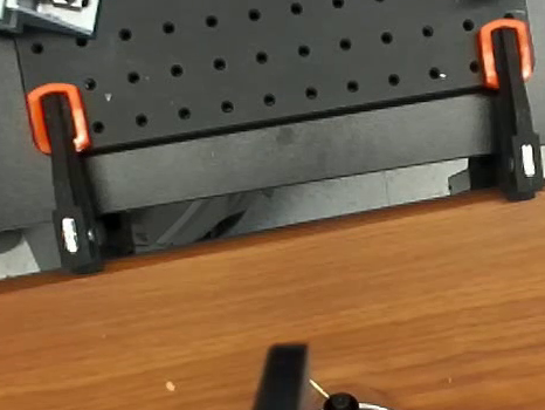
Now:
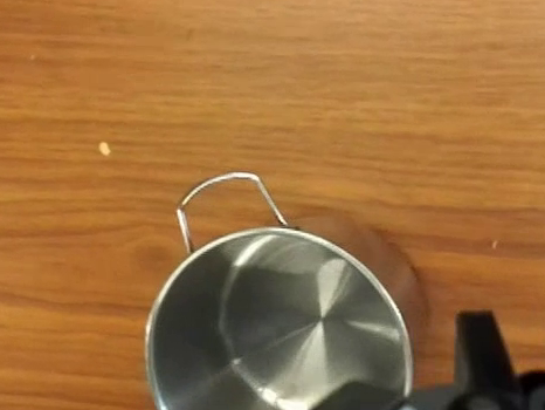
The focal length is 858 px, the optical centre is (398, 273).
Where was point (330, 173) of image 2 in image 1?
[332, 362]
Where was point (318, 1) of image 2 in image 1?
[300, 255]
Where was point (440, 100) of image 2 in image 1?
[393, 298]
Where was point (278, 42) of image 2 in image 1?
[278, 286]
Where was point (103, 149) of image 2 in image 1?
[169, 386]
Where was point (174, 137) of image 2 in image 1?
[218, 365]
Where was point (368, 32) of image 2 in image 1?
[337, 266]
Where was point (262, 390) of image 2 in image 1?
out of view
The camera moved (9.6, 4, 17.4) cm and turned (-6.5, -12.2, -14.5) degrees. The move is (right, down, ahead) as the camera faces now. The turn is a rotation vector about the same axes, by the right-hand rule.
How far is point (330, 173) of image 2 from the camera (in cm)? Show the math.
In image 1: (332, 362)
Lens distortion: small
With the camera's turn undone = (332, 362) rotated by (6.5, 12.2, 14.5) degrees = (506, 269)
Disparity in x = 506 - 330 = 176 px
Pixels from centre = 506 - 398 = 108 px
Depth = (focal length × move right - pixels from centre × move ahead) / disparity = (858 × 9.6 - 108 × 17.4) / 176 = (8236.8 - 1879.2) / 176 = 6357.6 / 176 = 36.1 cm
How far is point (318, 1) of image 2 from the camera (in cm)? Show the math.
In image 1: (300, 255)
Lens distortion: small
With the camera's turn undone = (300, 255) rotated by (6.5, 12.2, 14.5) degrees = (502, 157)
Disparity in x = 502 - 318 = 184 px
Pixels from centre = 502 - 398 = 104 px
Depth = (focal length × move right - pixels from centre × move ahead) / disparity = (858 × 9.6 - 104 × 17.4) / 184 = (8236.8 - 1809.6) / 184 = 6427.2 / 184 = 34.9 cm
